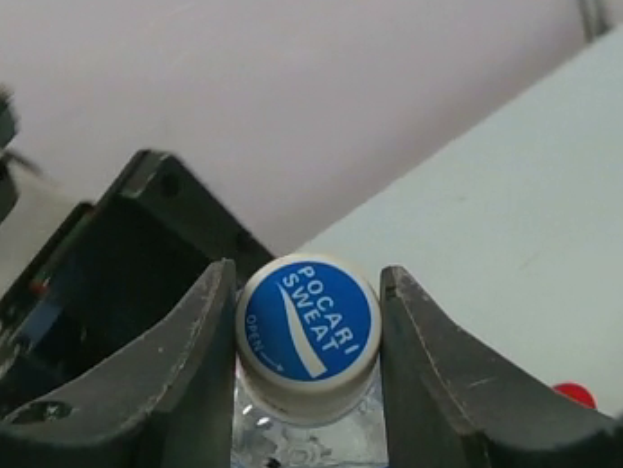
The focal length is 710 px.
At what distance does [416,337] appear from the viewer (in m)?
0.104

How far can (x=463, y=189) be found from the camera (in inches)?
34.29

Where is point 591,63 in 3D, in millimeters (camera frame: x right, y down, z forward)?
(384, -233, 948)

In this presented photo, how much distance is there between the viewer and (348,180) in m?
0.986

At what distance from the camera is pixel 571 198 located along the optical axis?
2.583ft

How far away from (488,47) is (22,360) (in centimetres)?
89.2

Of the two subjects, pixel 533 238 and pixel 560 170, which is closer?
pixel 533 238

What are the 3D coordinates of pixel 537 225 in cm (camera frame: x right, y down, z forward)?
(25.0, -0.9, 77.9)

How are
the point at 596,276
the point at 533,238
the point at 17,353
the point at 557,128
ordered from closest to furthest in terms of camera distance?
the point at 17,353, the point at 596,276, the point at 533,238, the point at 557,128

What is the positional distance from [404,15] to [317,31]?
12.4 centimetres

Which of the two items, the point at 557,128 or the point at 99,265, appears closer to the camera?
the point at 99,265

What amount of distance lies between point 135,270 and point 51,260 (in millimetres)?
28

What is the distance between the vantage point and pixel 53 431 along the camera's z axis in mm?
34

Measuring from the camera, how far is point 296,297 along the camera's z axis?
0.395ft

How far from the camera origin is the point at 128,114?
80.4cm

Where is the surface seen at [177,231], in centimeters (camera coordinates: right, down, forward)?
(-4.5, -0.1, 23.9)

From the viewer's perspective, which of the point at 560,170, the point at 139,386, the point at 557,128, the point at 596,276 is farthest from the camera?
the point at 557,128

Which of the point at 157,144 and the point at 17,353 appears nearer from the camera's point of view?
the point at 17,353

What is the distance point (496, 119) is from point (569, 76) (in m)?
0.120

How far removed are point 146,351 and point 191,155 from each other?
2.581 ft

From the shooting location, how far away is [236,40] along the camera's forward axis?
2.679 ft

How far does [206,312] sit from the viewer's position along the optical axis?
4.47 inches

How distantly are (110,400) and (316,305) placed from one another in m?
0.045
